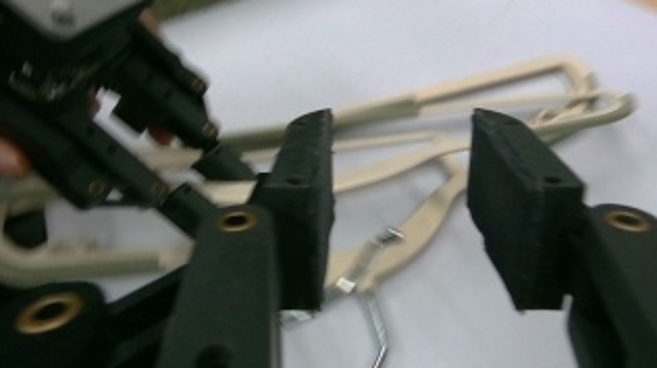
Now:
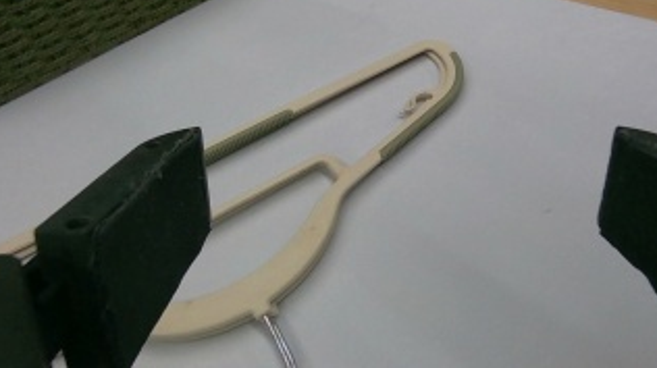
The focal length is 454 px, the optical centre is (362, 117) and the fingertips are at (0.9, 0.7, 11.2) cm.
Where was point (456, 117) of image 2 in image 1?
[581, 144]
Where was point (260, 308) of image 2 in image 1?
[365, 283]
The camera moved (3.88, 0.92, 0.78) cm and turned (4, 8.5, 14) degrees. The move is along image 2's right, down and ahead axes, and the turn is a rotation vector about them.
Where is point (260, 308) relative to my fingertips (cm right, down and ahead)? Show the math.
Match in image 1: (365, 283)
Lens distortion: small
Corrected for the turn = (365, 283) rotated by (-4, -8.5, -14) degrees = (343, 323)
Shift in x = 343 - 260 = 83 px
Pixels from centre = 343 - 362 = -19 px
Depth = (focal length * move right - pixels from centre * move ahead) / shift = (454 * 3.88 - (-19) * 0.78) / 83 = (1761.52 - (-14.82)) / 83 = 1776.34 / 83 = 21.4 cm
Right of the camera = (x - centre x) * depth / focal length = (260 - 362) * 21.4 / 454 = -4.8 cm
Down from the camera = (y - centre y) * depth / focal length = (308 - 117) * 21.4 / 454 = 9.0 cm
From the fingertips = (right, down, depth) - fingertips = (-4.8, 9.0, 21.4) - (0.9, 0.7, 11.2) = (-5.7, 8.3, 10.2) cm
If I closed now, would that point be between the fingertips? no
